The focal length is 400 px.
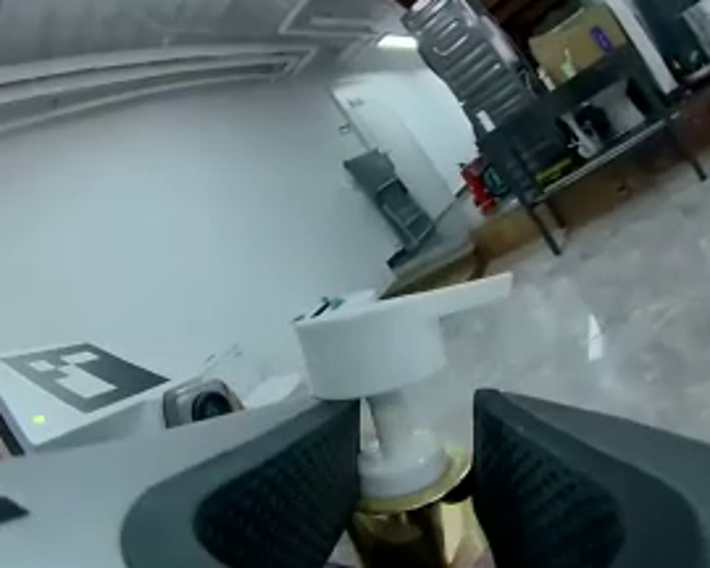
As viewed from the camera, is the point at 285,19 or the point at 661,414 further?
the point at 285,19

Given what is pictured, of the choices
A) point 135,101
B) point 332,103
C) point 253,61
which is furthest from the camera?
point 332,103

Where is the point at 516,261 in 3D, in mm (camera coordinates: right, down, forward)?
(1085, -128, 2542)

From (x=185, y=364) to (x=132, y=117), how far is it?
5.408ft

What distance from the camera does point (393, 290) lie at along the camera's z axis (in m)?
3.427

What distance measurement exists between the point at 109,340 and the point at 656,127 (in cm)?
309.0

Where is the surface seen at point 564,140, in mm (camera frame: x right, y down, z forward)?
(1339, -894, 2205)

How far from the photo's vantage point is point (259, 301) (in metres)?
2.716

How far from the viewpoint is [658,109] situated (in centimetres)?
149.4

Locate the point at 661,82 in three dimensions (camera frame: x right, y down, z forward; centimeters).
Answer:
(192.2, -121.0, 182.9)

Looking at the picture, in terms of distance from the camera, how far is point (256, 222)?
2890 millimetres

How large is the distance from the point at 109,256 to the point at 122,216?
10.33 inches

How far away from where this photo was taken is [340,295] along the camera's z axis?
3202 mm

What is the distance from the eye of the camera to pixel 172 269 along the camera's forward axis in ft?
7.763

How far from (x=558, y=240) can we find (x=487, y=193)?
0.922m

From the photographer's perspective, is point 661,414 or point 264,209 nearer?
point 661,414

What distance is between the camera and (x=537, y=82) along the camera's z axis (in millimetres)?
2409

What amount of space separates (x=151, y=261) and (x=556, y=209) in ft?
8.419

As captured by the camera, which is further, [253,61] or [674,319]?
[253,61]

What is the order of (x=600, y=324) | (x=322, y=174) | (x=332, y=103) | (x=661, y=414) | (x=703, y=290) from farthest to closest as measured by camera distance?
(x=332, y=103) → (x=322, y=174) → (x=600, y=324) → (x=703, y=290) → (x=661, y=414)

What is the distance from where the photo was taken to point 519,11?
3.167 m

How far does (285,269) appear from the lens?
9.638ft

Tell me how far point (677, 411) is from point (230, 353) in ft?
6.842
